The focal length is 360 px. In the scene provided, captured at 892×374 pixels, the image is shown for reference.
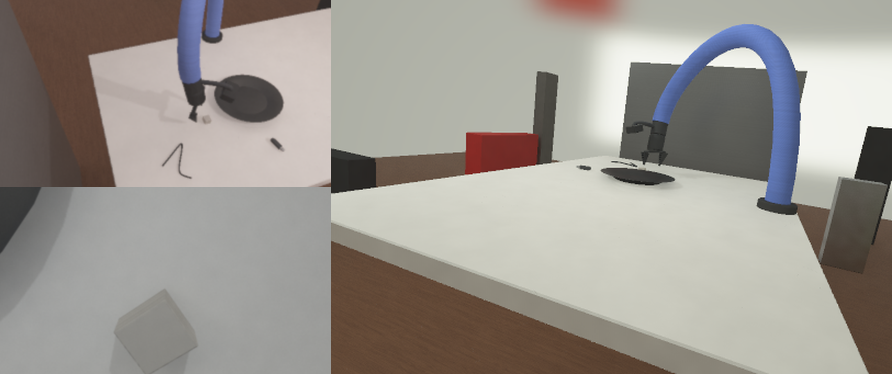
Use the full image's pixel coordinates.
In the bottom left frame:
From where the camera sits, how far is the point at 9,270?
0.133 m

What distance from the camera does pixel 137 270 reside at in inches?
5.26

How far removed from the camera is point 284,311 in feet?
0.451

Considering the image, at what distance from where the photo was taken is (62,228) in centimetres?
13.0

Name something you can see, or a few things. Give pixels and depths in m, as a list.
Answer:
- block (155, 333): 0.121 m

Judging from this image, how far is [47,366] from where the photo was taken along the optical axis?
0.465 ft

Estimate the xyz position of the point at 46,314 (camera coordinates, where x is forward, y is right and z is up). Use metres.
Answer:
(0.137, -0.048, -0.013)

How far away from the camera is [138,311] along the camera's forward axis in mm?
126

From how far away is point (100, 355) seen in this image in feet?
0.462

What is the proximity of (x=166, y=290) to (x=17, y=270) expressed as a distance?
2.28 inches

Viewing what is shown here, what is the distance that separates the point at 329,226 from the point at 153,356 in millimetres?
74

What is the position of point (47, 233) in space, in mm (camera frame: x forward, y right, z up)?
(130, -44, 18)

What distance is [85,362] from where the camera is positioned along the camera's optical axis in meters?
0.141
